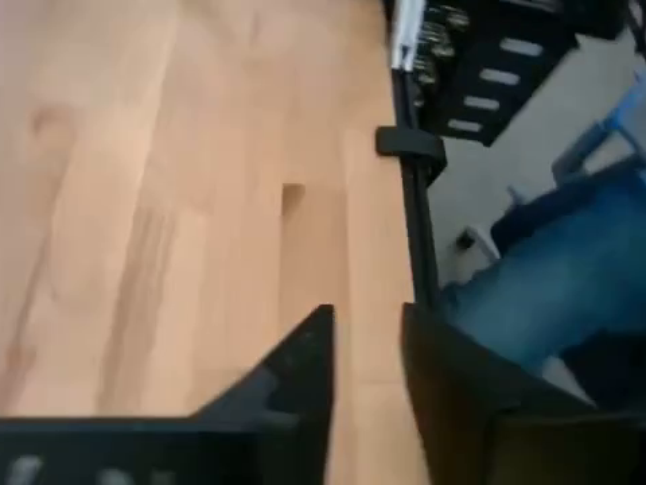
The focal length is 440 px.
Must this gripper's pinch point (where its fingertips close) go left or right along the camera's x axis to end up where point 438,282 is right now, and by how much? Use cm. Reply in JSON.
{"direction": "right", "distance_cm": 6.8}

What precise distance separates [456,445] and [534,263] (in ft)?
1.94

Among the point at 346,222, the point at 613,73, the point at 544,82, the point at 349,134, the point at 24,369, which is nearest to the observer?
the point at 24,369

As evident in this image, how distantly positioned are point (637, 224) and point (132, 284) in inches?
25.11

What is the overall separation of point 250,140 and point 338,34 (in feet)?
0.51

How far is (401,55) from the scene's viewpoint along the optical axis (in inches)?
15.55

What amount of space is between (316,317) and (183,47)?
333mm

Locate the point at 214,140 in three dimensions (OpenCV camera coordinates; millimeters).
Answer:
(-79, -74, 318)

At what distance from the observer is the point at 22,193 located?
0.886 feet

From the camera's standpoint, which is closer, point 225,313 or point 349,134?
point 225,313

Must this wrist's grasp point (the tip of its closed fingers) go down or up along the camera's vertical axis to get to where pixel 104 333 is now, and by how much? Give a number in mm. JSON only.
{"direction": "down", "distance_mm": 31}

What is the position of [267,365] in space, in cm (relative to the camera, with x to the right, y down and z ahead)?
(-0.9, 2.0, 7.0)

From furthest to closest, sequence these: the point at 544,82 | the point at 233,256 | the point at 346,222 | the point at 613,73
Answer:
the point at 613,73, the point at 544,82, the point at 346,222, the point at 233,256

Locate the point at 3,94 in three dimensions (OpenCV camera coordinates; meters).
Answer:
(-0.218, -0.100, 0.299)

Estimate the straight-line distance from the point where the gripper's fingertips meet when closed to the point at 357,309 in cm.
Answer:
17.4

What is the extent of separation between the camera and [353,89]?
1.221ft

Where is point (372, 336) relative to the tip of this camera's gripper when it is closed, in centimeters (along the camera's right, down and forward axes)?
(1.9, 3.9, 16.5)

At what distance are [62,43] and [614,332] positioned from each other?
693 millimetres

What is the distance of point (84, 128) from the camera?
0.984 ft

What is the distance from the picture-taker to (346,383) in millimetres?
257

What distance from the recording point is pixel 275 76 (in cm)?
36.0

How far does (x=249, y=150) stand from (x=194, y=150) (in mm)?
39

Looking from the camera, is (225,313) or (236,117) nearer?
(225,313)

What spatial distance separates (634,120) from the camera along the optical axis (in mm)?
543

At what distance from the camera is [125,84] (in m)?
0.33

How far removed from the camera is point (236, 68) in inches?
13.98
